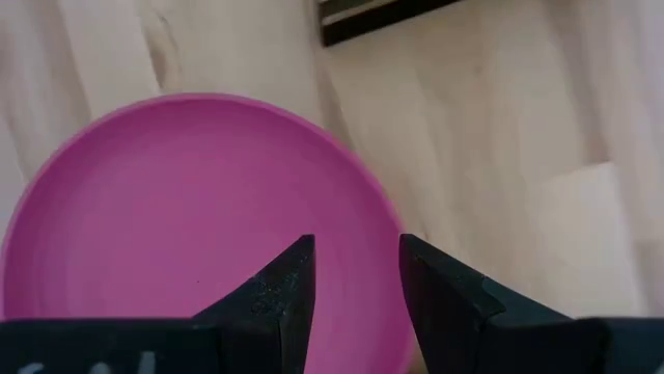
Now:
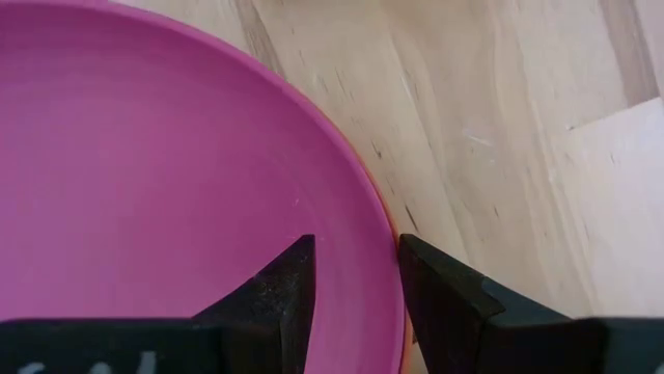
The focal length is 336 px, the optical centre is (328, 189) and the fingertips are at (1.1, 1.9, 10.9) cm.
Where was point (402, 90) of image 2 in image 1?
[425, 139]
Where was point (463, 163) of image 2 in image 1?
[466, 196]
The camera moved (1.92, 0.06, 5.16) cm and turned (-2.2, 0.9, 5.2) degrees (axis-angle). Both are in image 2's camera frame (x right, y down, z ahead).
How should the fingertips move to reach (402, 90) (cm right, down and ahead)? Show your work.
In image 1: (425, 139)
Lens distortion: small
Corrected for the turn = (425, 139) rotated by (2.2, -0.9, -5.2) degrees = (414, 118)
Disparity in y = 118 - 90 = 28 px
Pixels from centre = 118 - 189 = -71 px
Depth = (focal length * move down - pixels from centre * move ahead) / disparity = (336 * 0.06 - (-71) * 5.16) / 28 = (20.16 - (-366.36)) / 28 = 386.52 / 28 = 13.8 cm
Right of the camera = (x - centre x) * depth / focal length = (402 - 328) * 13.8 / 336 = 3.0 cm
Down from the camera = (y - centre y) * depth / focal length = (90 - 189) * 13.8 / 336 = -4.1 cm
Offset = (right, down, depth) - fingertips = (3.0, -4.1, 13.8) - (1.1, 1.9, 10.9) = (1.9, -6.0, 2.9) cm
Between the fingers? no
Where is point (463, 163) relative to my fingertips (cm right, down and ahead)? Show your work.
In image 1: (466, 196)
Lens distortion: small
Corrected for the turn = (466, 196) rotated by (2.2, -0.9, -5.2) degrees = (459, 171)
Disparity in y = 171 - 163 = 8 px, too small to triangulate
Depth ~ 13.5 cm
Right of the camera = (x - centre x) * depth / focal length = (463 - 328) * 13.5 / 336 = 5.4 cm
Down from the camera = (y - centre y) * depth / focal length = (163 - 189) * 13.5 / 336 = -1.0 cm
Offset = (right, down, depth) - fingertips = (5.4, -1.0, 13.5) - (1.1, 1.9, 10.9) = (4.3, -2.9, 2.6) cm
Between the fingers? no
